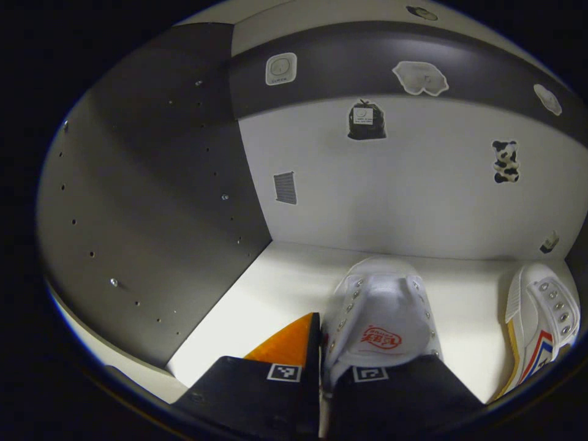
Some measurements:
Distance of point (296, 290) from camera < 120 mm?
nope
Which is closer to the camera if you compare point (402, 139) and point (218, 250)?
Of the two, point (402, 139) and point (218, 250), the one nearest the camera is point (402, 139).
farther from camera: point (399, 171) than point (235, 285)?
nope
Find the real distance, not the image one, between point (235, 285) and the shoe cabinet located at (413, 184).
The estimated distance from the shoe cabinet located at (413, 184) to point (235, 285) is 251 mm.
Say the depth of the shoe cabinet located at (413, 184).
From where the picture was taken, the shoe cabinet located at (413, 184) is about 164 mm away.
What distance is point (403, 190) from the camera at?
Looking through the camera, point (403, 190) is about 173 mm away.
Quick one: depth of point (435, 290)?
The distance between the lens and point (435, 290) is 164 mm.
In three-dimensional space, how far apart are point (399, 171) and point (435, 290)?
In the real scene, point (399, 171) and point (435, 290) are separated by 156 mm, point to point.
